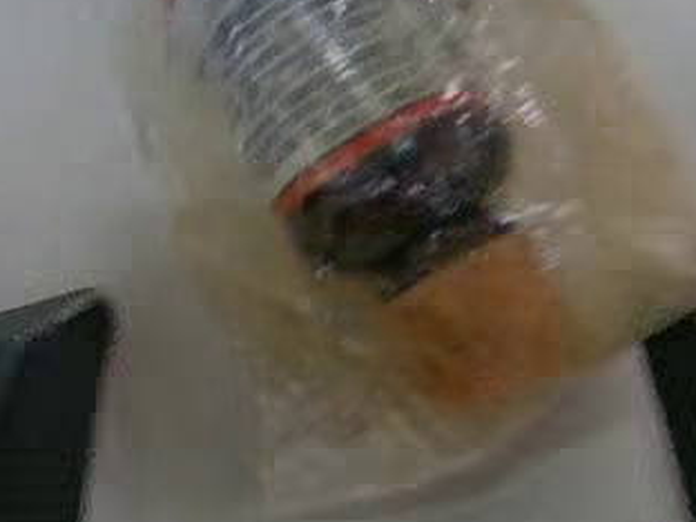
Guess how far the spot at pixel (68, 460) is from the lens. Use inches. Close to 3.3 in.
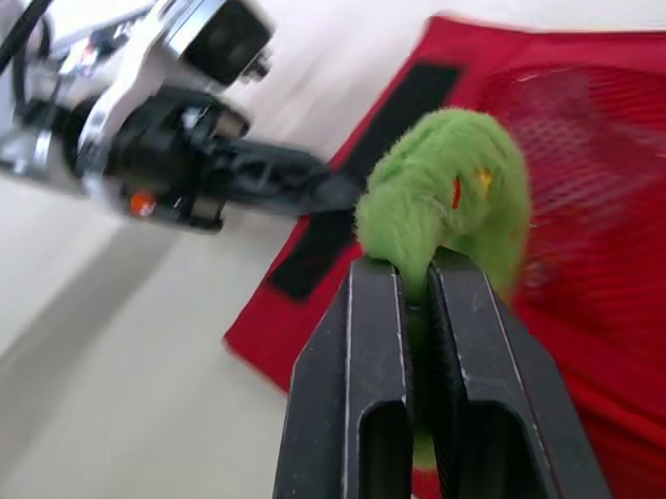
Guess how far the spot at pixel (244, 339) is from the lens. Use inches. Close to 7.9 in.
